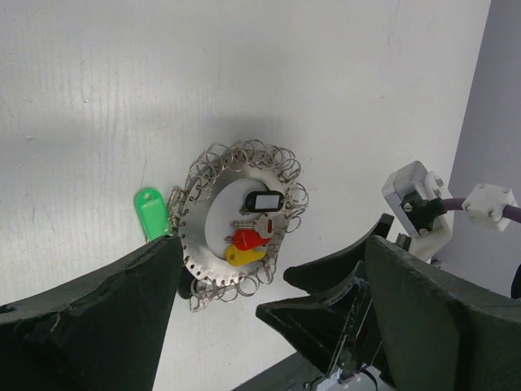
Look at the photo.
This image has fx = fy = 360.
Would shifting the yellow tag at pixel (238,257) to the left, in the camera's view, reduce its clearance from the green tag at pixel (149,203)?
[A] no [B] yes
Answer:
[B] yes
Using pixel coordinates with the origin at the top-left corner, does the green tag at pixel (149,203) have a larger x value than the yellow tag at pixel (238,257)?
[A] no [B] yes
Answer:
[A] no
